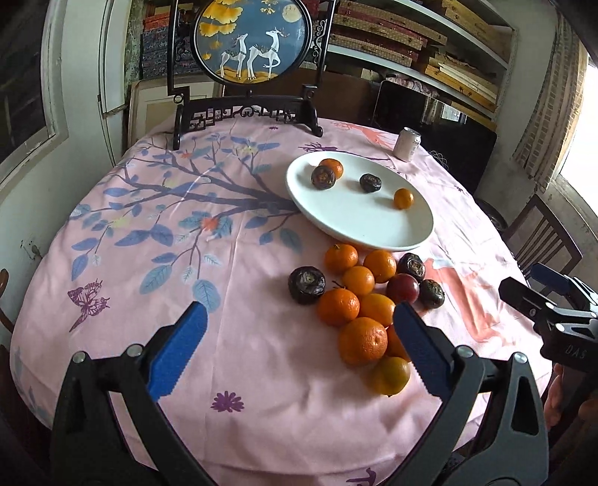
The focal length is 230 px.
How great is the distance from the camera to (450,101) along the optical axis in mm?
1028

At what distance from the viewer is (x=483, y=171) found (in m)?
1.207

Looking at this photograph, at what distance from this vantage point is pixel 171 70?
34.6 centimetres

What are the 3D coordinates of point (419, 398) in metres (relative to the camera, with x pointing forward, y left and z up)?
(0.161, -0.118, -0.159)

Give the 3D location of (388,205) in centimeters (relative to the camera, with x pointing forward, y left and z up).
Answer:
(37.7, -15.5, 5.4)

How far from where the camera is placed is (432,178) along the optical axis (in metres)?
0.517

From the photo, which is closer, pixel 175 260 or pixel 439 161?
pixel 175 260

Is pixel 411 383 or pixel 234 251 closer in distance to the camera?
pixel 411 383

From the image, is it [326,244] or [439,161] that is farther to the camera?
[439,161]

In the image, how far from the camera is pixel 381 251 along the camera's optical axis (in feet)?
0.834

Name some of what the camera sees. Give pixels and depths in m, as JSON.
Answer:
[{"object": "white plate", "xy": [359, 228], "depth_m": 0.320}]

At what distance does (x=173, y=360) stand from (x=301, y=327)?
0.504ft

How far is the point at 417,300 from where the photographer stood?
0.827ft

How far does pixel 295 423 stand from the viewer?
0.462 feet

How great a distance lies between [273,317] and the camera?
0.213 m

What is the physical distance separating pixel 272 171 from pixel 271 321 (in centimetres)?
27.3

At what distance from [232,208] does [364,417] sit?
0.299 metres

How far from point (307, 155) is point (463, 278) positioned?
0.337 meters
